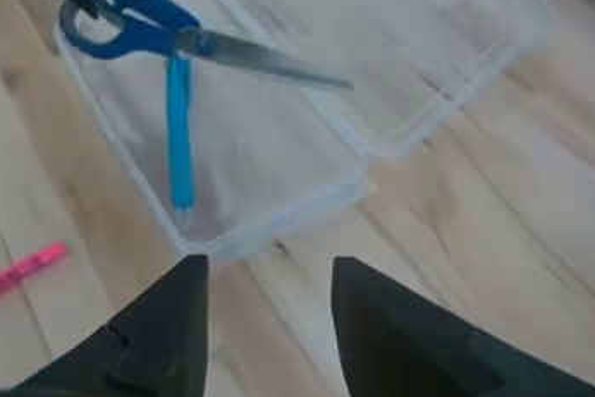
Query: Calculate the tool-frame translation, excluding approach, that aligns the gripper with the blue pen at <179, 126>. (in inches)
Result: Left 1.5 in; down 1.6 in.
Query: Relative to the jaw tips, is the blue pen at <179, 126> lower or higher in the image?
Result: Higher.
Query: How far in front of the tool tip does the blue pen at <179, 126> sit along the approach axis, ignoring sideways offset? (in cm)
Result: Roughly 26.9 cm.
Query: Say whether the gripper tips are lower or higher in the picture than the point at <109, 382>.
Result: Higher.
